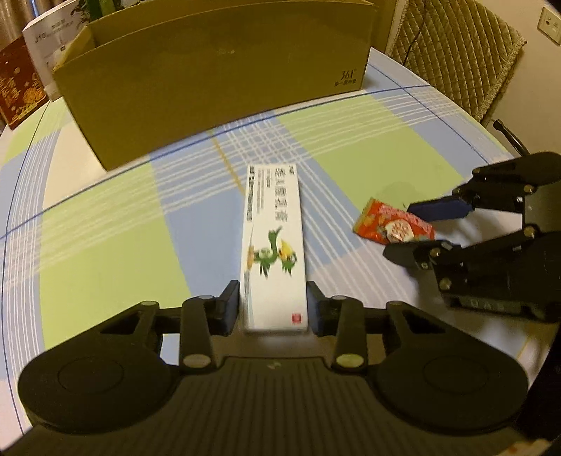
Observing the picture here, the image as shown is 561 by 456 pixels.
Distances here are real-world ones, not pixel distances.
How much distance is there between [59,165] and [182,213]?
21.0cm

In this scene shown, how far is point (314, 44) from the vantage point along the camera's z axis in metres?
0.23

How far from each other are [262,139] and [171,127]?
95 millimetres

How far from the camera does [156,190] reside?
224mm

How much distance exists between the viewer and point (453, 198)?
161mm

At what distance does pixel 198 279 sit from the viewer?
0.588ft

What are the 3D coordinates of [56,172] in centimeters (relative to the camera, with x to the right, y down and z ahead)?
(-27.1, -6.2, 23.8)

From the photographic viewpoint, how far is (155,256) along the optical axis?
18.9 centimetres

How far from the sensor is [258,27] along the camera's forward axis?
0.19 m

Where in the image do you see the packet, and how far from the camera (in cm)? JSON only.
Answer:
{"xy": [392, 226], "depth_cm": 18.7}

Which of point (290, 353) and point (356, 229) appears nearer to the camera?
point (290, 353)

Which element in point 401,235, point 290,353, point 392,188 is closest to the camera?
point 290,353

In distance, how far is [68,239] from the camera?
0.19 metres

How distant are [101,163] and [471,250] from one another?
317 millimetres

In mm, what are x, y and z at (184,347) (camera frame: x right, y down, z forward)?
(-26, 36, 67)

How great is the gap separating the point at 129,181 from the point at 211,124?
0.10 meters

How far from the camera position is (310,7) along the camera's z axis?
0.19 metres

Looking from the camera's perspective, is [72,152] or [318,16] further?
[72,152]
